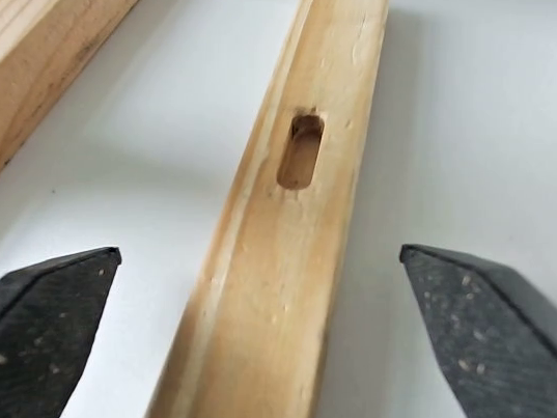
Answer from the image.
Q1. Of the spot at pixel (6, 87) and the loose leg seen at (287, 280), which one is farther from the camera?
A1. The spot at pixel (6, 87)

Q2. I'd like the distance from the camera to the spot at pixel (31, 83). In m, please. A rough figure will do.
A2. 0.15 metres

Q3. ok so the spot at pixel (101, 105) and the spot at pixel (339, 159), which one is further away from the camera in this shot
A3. The spot at pixel (101, 105)

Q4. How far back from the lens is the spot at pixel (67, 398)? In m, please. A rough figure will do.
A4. 0.07 metres

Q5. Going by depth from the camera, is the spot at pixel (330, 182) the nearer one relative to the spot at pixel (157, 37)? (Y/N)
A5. Y

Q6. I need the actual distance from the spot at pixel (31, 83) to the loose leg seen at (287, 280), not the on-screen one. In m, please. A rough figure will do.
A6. 0.16 metres

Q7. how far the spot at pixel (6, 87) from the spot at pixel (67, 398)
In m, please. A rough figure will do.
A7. 0.15 metres

